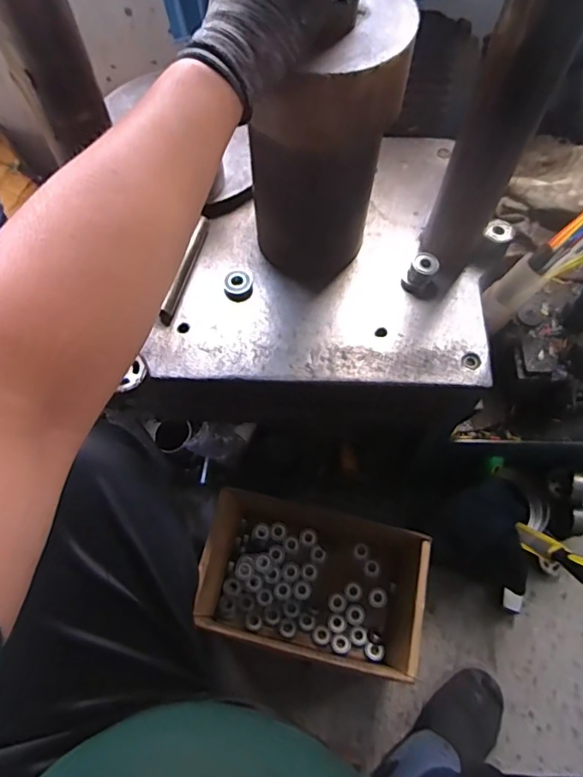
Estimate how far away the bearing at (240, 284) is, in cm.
58.9
